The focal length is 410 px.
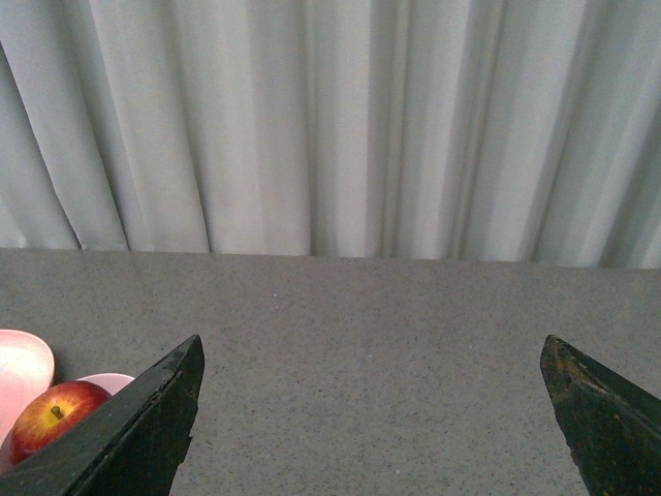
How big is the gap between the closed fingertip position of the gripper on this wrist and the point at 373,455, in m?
0.330

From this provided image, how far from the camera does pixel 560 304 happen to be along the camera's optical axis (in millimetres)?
577

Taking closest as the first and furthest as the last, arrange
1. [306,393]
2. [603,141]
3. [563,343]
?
[563,343] → [306,393] → [603,141]

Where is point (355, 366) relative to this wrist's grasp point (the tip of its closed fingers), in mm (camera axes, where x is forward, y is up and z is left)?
(379, -109, -21)

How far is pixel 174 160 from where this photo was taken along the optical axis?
1.993 ft

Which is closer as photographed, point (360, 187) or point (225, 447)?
point (225, 447)

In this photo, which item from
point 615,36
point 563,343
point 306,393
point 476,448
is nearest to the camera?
point 563,343

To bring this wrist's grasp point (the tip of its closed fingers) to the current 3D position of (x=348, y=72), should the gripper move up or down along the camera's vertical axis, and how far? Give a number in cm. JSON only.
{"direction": "up", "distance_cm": 26.5}

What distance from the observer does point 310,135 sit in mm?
615

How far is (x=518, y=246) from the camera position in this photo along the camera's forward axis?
687 millimetres

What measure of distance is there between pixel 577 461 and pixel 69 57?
0.689m

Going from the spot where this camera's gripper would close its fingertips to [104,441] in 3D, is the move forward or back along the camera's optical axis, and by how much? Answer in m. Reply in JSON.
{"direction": "back", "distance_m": 0.035}

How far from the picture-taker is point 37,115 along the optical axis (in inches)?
22.08

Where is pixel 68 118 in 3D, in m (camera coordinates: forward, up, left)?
(0.573, 0.190, 0.369)

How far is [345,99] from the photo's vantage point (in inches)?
22.52

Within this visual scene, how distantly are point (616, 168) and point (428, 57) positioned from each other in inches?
12.48

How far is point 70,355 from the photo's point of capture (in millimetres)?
498

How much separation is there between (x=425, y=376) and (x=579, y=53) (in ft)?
1.506

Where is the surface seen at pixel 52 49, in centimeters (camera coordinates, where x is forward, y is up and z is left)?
(53.0, 26.5, 36.3)

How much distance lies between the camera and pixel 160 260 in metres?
0.682

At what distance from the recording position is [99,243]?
0.691 m

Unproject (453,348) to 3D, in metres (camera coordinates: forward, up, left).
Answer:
(0.502, -0.117, -0.150)

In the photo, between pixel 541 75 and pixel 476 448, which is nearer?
pixel 476 448

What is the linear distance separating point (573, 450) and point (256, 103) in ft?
1.808

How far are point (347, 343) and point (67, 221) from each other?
0.510 m

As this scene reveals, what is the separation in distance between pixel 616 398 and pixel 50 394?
0.394 meters
